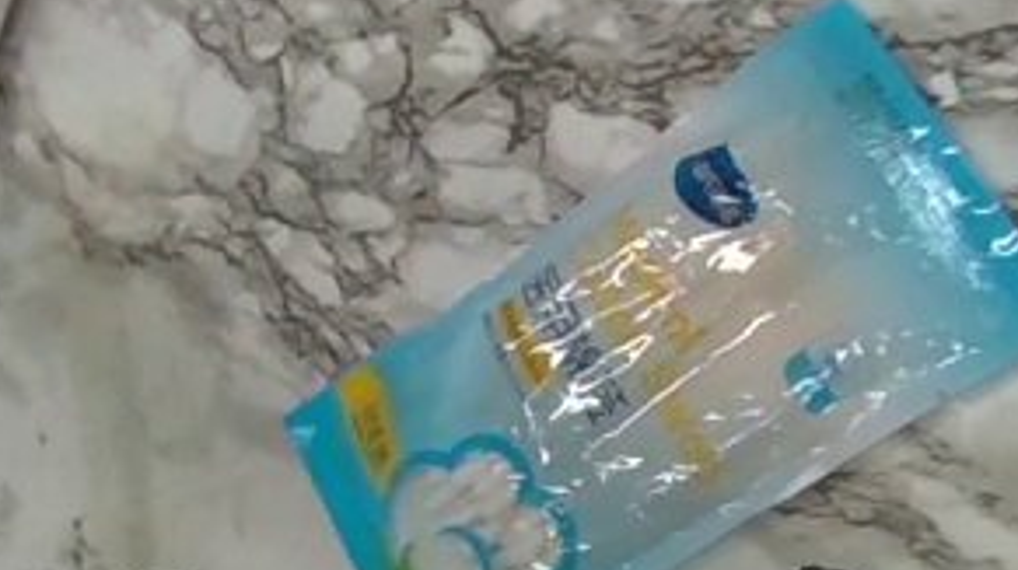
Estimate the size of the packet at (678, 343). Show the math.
Real size ≈ 17.4 cm
Edge pixels: (353, 560), (959, 157)
Apparent size = √((959 − 353)² + (560 − 157)²) = 728 px
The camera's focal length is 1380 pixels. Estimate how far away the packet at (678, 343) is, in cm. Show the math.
Distance = focal length × real size ÷ apparent size = 1380 × 17.4 ÷ 728 = 33.0 cm
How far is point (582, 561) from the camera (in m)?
0.314
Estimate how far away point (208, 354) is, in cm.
39.8
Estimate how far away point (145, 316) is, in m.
0.414
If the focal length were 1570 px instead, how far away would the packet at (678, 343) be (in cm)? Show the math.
Distance = focal length × real size ÷ apparent size = 1570 × 17.4 ÷ 728 = 37.5 cm
